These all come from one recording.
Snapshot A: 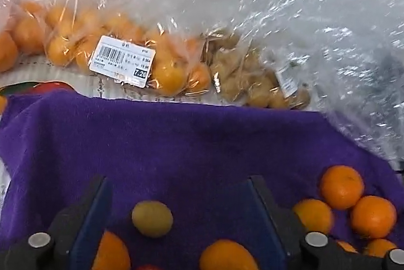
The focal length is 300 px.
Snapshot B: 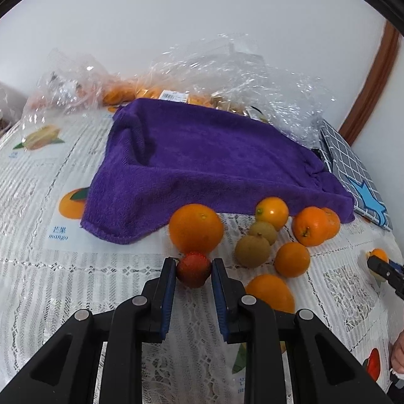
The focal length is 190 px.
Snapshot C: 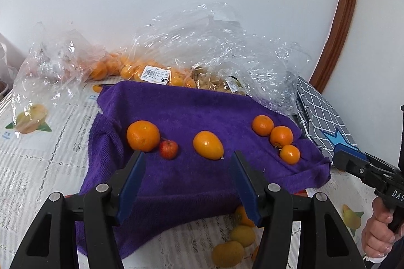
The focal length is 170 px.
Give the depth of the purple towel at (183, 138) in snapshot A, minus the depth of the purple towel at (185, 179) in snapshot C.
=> 5.5 cm
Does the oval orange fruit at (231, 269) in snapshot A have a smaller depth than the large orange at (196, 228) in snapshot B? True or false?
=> False
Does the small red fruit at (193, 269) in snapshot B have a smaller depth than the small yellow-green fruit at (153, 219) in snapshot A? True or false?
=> True
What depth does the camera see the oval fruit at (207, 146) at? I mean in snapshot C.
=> 20.8 cm
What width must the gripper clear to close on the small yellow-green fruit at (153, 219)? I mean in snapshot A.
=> 2.6 cm
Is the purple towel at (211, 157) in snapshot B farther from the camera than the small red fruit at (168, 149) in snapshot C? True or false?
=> True
